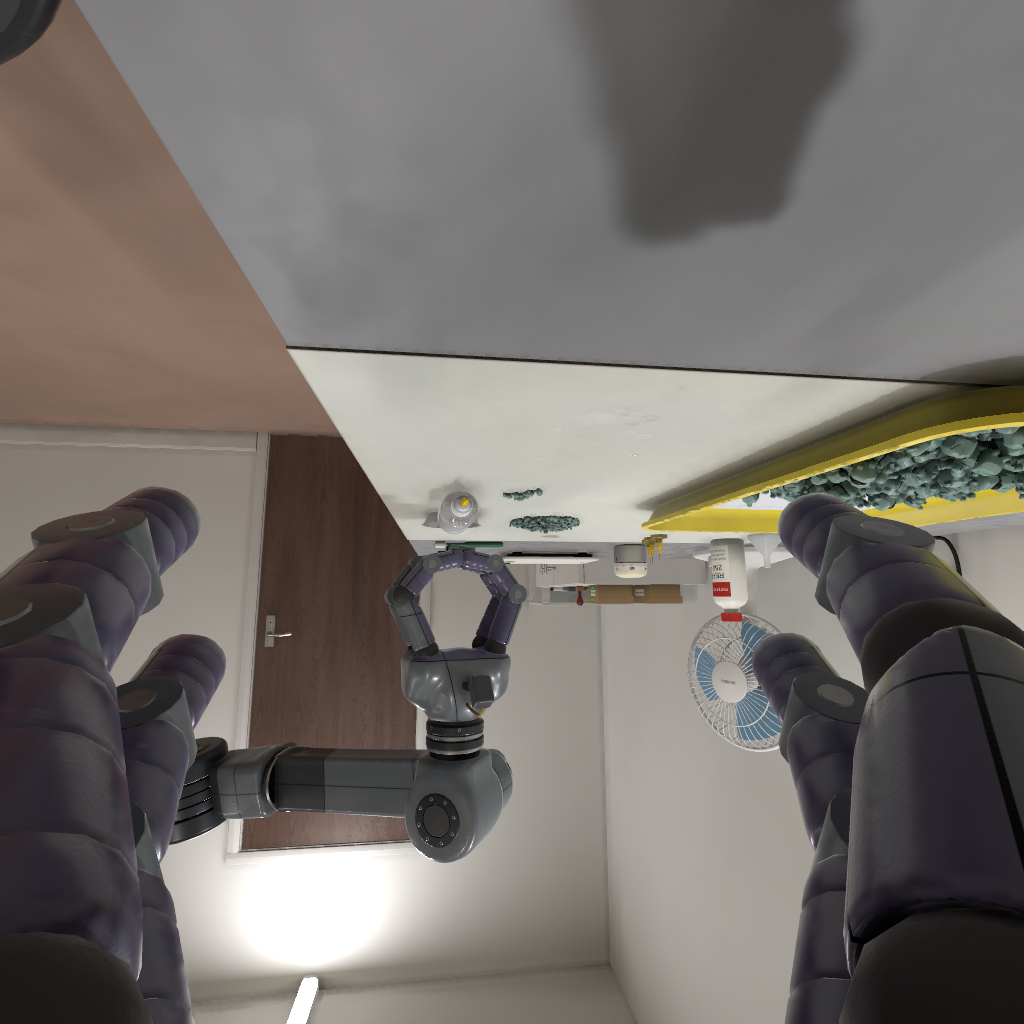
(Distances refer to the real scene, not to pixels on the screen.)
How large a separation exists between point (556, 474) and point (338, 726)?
2576mm

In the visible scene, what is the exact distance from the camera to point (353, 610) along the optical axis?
2.680 metres

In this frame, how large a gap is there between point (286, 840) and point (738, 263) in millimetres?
3044

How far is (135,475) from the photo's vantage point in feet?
8.676

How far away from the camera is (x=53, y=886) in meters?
0.041

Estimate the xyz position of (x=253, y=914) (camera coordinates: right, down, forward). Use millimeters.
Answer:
(-1177, 1833, 2419)

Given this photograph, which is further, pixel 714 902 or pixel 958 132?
pixel 714 902

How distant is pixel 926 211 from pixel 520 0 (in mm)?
114

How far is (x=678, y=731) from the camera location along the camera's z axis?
1.886 meters

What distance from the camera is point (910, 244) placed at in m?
0.147

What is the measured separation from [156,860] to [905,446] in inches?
12.34

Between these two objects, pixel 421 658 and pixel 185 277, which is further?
pixel 185 277

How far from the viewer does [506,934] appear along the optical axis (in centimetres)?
254.0

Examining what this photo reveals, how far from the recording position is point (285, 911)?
7.996ft

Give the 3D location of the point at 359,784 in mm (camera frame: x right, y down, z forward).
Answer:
(-182, 325, 634)

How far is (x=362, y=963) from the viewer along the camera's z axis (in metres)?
2.444

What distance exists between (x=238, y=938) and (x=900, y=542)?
3.262 metres

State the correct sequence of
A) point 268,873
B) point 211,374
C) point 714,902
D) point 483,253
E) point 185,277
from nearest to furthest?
point 483,253 < point 185,277 < point 714,902 < point 211,374 < point 268,873

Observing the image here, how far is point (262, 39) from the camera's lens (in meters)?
0.092

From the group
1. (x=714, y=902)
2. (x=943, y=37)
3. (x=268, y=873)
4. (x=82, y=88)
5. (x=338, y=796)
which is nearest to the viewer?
(x=943, y=37)

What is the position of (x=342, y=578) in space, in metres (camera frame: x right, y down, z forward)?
(-0.861, 0.338, 2.697)

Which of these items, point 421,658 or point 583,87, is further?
point 421,658

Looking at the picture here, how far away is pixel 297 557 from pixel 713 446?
2.653 meters
